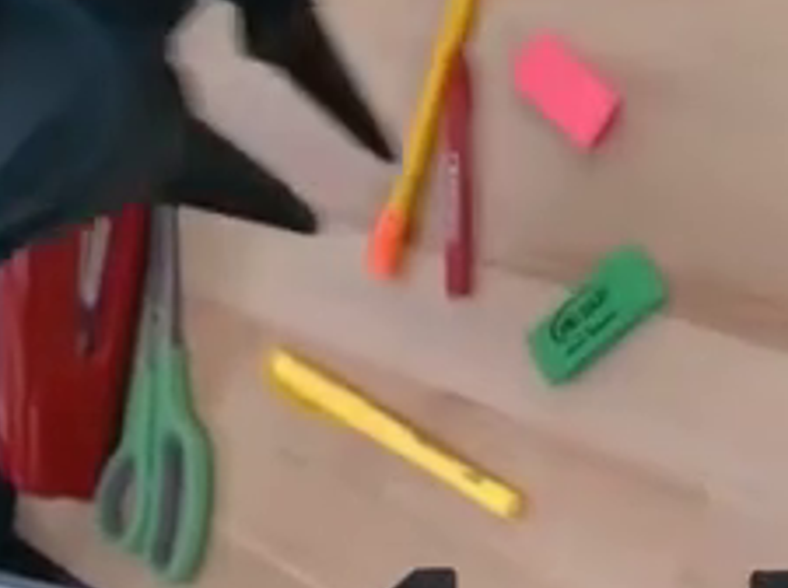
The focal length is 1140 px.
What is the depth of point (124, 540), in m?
0.511
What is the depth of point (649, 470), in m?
0.352
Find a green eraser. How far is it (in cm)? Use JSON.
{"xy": [621, 295], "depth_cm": 35.7}
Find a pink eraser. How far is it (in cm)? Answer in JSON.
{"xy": [558, 82], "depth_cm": 37.8}
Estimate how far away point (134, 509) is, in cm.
51.4
